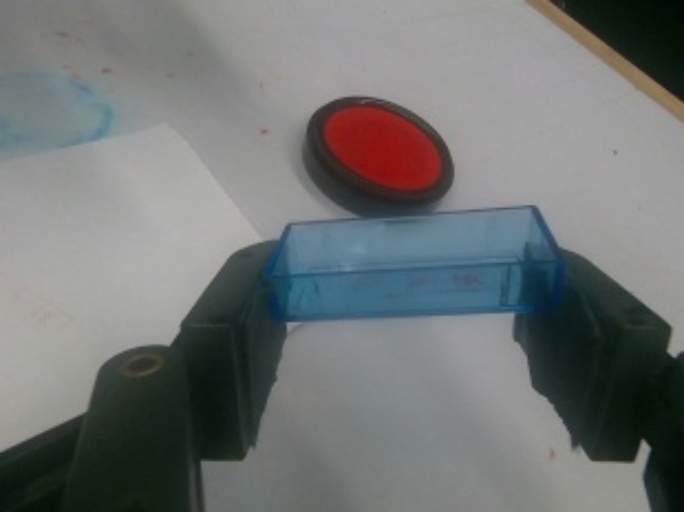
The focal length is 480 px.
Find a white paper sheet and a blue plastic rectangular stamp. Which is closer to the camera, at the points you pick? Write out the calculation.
White paper sheet: at (67, 246), depth ≈ 15.4 cm
Blue plastic rectangular stamp: at (460, 246), depth ≈ 8.8 cm
Compare the depths: 8.8 < 15.4
Closer: blue plastic rectangular stamp
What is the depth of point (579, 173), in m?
0.27
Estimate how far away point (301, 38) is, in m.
0.27
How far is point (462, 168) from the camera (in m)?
0.24
